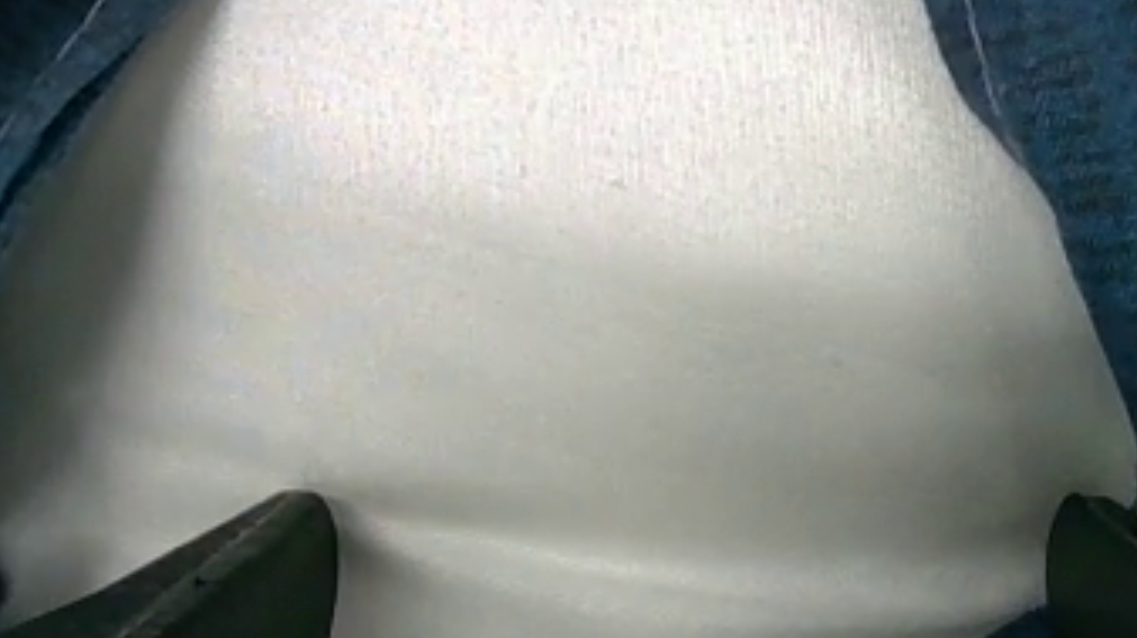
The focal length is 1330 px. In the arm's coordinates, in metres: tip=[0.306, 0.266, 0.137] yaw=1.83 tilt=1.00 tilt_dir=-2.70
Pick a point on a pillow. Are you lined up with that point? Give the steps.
Pillow: at (598, 275)
Going straight down, the gripper lands at: (665, 503)
Error right in the image ≈ -0.004 m
Error up in the image ≈ 0.025 m
Image right, in the arm's axes = (cos(yaw), sin(yaw)) = (cos(1.83), sin(1.83)) = (-0.256, 0.967)
Image up, in the arm's axes = (-sin(yaw), cos(yaw)) = (-0.967, -0.256)
Move = error right * image right + error up * image up = -0.004 * (-0.256, 0.967) + 0.025 * (-0.967, -0.256) = (-0.023, -0.010) m
New position = tip + move = (0.306, 0.266) + (-0.023, -0.010) = (0.283, 0.256) m
Distance to move = sqrt((-0.023)^2 + (-0.010)^2) = 0.025 m
Lined up (within 0.02 m)? 0.025 >= 0.02, so no
